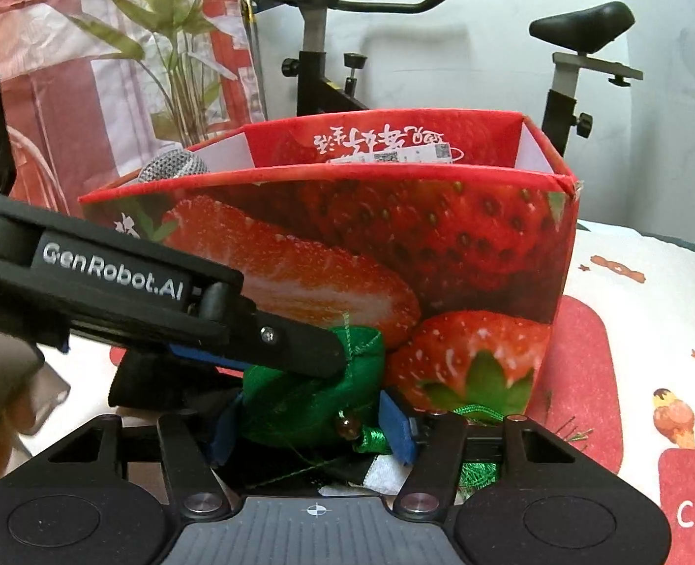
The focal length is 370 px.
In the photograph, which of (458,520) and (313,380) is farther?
(313,380)

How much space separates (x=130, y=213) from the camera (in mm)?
196

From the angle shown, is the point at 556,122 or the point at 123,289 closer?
the point at 123,289

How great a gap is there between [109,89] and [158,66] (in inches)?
4.45

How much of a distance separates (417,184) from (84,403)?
0.26m

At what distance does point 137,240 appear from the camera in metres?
0.07

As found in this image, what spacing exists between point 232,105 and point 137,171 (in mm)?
509

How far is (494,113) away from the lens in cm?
28.4

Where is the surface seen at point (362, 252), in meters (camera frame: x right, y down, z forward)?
(0.006, -0.012, 0.149)

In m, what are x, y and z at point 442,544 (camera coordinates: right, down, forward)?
(0.016, 0.039, 0.045)

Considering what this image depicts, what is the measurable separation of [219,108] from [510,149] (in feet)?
1.94

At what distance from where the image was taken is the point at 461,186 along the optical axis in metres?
0.12

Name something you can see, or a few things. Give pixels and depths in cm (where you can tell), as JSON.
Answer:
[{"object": "tablecloth", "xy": [649, 309]}, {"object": "exercise bike", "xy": [576, 63], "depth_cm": 53.0}]

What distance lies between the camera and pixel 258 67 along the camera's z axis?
1092 millimetres

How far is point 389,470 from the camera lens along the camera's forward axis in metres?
0.14

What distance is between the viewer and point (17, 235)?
5.7cm

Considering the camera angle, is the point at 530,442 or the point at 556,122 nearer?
the point at 530,442

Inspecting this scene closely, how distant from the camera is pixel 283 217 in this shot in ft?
0.51
